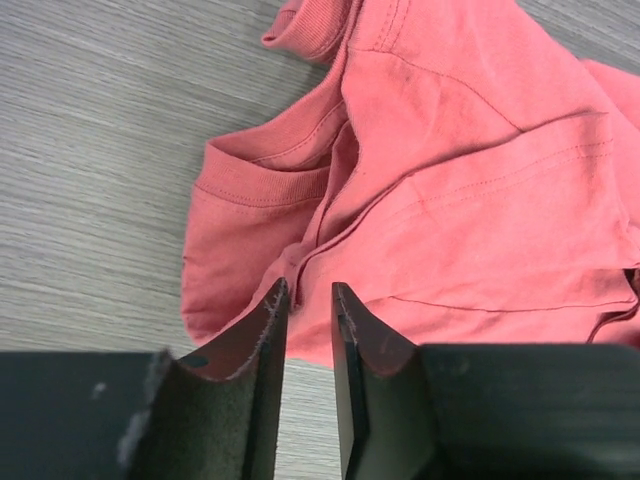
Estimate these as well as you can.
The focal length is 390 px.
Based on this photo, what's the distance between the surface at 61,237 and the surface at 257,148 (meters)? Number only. 0.10
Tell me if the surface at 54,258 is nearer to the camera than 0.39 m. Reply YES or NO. YES
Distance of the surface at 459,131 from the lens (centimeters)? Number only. 18
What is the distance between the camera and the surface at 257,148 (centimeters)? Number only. 18
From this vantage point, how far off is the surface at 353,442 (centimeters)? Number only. 8
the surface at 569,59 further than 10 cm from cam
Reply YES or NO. YES
